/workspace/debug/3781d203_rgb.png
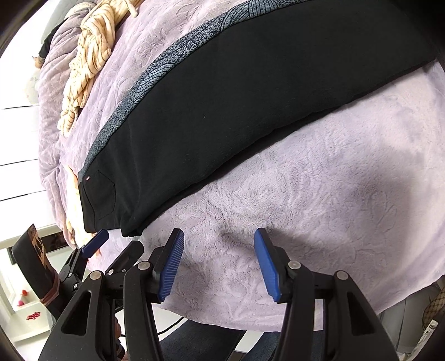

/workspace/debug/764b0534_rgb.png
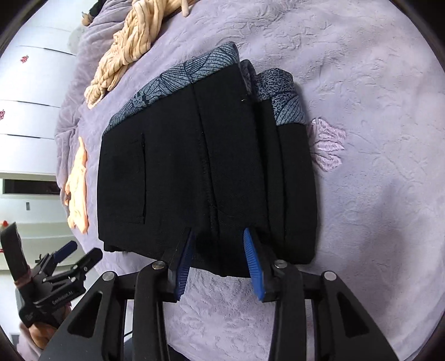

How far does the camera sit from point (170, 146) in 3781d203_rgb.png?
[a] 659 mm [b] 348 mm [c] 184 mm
[c] 184 mm
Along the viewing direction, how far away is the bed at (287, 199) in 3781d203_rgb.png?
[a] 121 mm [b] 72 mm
[a] 121 mm
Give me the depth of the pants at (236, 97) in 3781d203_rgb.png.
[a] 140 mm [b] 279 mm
[a] 140 mm
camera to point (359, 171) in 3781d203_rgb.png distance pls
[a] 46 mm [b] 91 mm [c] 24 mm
[b] 91 mm
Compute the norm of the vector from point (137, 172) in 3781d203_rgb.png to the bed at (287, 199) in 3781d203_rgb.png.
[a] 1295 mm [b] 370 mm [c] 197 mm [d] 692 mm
[c] 197 mm
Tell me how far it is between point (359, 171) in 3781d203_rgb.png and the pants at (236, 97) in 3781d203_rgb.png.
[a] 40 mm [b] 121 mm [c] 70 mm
[b] 121 mm
